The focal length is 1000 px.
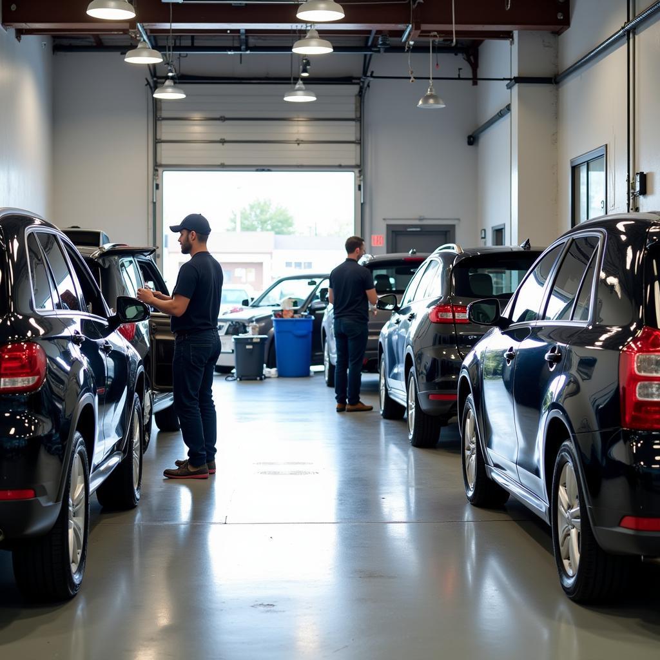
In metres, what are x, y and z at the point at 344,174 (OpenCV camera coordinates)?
(0.32, -3.46, 22.14)

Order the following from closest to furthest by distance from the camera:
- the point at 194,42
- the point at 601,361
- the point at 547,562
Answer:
the point at 601,361 < the point at 547,562 < the point at 194,42

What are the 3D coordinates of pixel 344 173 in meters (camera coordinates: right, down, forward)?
(0.32, -3.47, 22.12)

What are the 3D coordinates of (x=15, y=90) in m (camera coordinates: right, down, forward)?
(-5.56, -4.23, 17.59)

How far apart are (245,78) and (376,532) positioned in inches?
692

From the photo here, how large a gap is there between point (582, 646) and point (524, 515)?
2.28 m

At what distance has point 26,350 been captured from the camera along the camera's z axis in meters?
3.64

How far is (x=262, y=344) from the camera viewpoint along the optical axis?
16.0m

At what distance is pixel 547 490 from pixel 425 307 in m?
4.01

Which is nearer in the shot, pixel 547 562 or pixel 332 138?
pixel 547 562

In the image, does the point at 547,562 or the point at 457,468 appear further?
the point at 457,468

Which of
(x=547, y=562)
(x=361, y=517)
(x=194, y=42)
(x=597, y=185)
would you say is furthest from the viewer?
(x=194, y=42)

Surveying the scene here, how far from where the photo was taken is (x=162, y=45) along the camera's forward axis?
69.0 ft

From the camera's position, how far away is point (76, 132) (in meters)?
21.5

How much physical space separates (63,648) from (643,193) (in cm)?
1073

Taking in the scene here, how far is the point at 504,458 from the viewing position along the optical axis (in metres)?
5.22

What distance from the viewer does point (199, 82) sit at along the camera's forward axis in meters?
21.6

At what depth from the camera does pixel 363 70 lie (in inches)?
853

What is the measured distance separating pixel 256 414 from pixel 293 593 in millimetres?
6926

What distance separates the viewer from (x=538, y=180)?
17406 mm

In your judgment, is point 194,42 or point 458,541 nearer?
point 458,541

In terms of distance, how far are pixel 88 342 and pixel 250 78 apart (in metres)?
18.0

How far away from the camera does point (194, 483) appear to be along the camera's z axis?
7.05 metres
